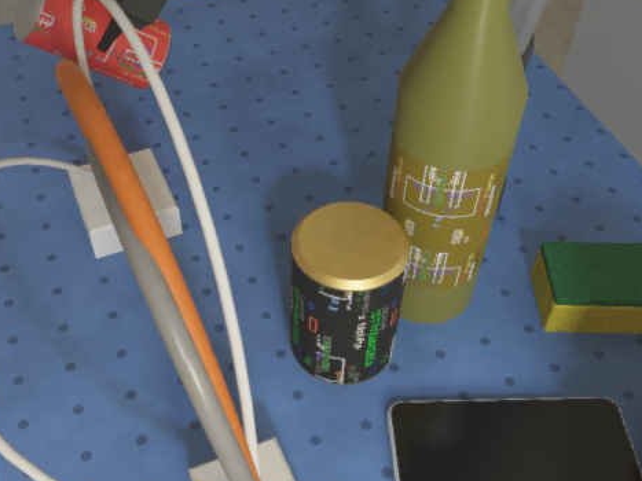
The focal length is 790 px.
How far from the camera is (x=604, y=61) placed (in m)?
1.110

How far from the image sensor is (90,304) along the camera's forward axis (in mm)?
584

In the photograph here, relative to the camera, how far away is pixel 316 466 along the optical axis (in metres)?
0.503

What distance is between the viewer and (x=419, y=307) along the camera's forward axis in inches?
22.46

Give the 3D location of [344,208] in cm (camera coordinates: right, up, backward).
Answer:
(1.5, 2.1, -50.6)

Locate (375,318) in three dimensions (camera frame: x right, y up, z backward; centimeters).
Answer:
(3.4, -4.8, -49.2)

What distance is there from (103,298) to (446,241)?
0.258 m

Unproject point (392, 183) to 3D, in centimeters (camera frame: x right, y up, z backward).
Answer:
(4.6, 3.7, -51.4)

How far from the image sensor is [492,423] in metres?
0.520

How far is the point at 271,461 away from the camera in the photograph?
45.3cm

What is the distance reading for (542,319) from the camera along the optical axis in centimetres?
58.5

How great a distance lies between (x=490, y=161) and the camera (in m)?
0.473

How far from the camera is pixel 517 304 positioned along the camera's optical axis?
599 mm
